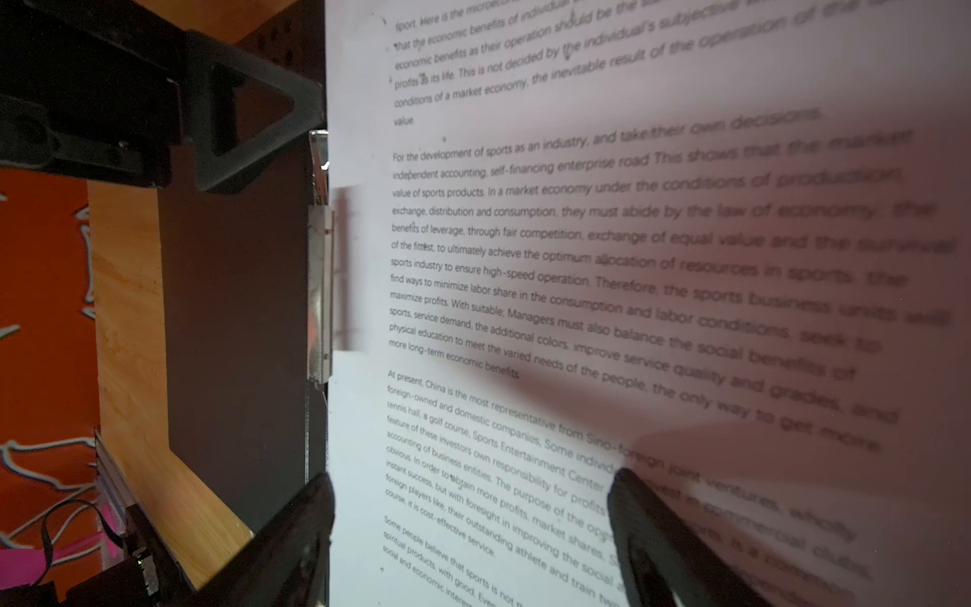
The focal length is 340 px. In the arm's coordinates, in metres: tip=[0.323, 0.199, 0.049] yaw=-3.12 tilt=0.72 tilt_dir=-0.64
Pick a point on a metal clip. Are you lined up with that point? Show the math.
Metal clip: pixel (320, 284)
Going straight down, the gripper lands at: (520, 442)
Error right in the image ≈ -0.079 m
Error up in the image ≈ 0.052 m
Image right, in the arm's axes = (cos(yaw), sin(yaw)) = (cos(-3.12), sin(-3.12)) = (-1.000, -0.022)
Image up, in the arm's axes = (-sin(yaw), cos(yaw)) = (0.022, -1.000)
Move = error right × image right + error up × image up = -0.079 × (-1.000, -0.022) + 0.052 × (0.022, -1.000) = (0.080, -0.050) m
New position = tip + move = (0.323, 0.199) + (0.080, -0.050) = (0.403, 0.149) m
Length of the move = √(0.080² + (-0.050)²) = 0.094 m
Lined up (within 0.02 m)? 0.094 ≥ 0.02, so no
